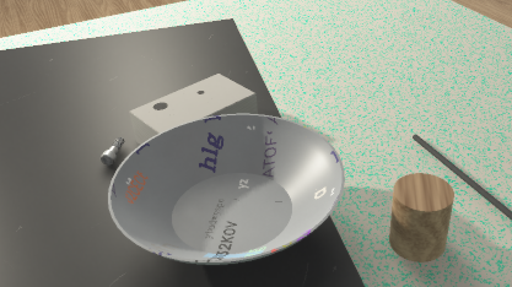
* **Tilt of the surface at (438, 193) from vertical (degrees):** 90°
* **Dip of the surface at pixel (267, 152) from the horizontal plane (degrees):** 39°
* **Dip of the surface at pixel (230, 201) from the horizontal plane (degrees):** 0°
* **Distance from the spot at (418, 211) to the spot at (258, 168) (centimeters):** 11 centimeters
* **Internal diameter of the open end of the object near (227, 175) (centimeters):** 12 centimeters
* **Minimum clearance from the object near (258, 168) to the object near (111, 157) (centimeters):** 5 centimeters
